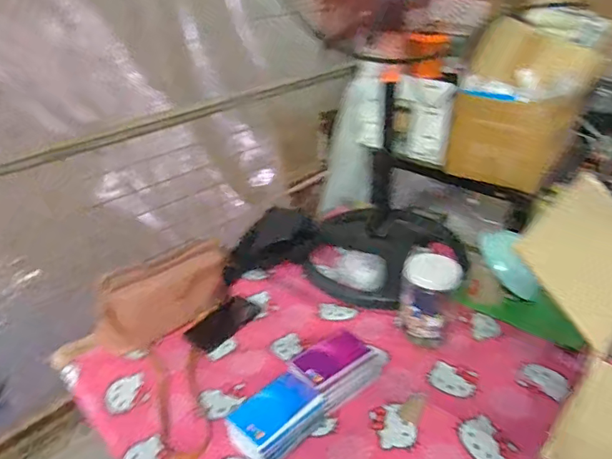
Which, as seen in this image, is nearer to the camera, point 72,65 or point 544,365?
point 544,365

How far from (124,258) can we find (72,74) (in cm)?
65.5

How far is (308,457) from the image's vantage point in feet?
2.463

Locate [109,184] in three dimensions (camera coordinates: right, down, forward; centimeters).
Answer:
(-40.2, -9.2, 99.7)

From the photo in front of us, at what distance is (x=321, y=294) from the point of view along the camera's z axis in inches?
42.26

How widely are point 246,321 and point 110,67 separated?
0.949 m

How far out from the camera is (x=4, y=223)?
2.850ft

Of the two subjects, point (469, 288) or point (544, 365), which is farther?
point (469, 288)

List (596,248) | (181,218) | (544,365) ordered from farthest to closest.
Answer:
(181,218)
(544,365)
(596,248)

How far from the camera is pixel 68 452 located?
1.001m

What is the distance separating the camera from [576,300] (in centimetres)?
73.6

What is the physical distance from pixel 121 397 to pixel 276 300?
14.01 inches

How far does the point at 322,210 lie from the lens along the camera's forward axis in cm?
139.3

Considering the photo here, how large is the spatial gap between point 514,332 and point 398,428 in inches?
12.36

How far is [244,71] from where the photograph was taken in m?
2.498

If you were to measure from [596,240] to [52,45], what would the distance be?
1.356m

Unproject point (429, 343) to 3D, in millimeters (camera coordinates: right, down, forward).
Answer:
(237, 218, 942)

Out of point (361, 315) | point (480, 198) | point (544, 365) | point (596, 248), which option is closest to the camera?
point (596, 248)

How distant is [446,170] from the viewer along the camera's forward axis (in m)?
1.281

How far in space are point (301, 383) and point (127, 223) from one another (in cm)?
52.0

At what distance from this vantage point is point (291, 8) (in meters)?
2.334

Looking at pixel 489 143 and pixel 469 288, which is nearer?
pixel 469 288

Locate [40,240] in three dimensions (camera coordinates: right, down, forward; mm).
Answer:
(-504, 20, 929)
